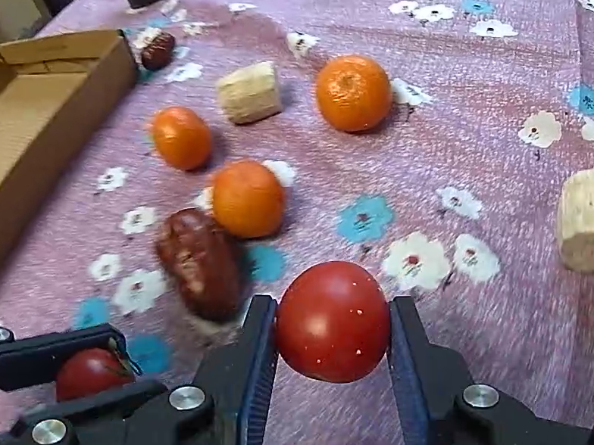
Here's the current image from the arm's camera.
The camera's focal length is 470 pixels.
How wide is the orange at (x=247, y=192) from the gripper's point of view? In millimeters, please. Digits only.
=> 31
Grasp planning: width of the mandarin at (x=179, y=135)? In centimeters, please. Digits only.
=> 2.8
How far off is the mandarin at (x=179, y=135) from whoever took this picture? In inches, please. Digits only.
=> 8.7
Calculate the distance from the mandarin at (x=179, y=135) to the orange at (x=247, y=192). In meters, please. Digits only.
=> 0.059
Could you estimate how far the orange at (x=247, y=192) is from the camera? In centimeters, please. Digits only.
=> 18.7
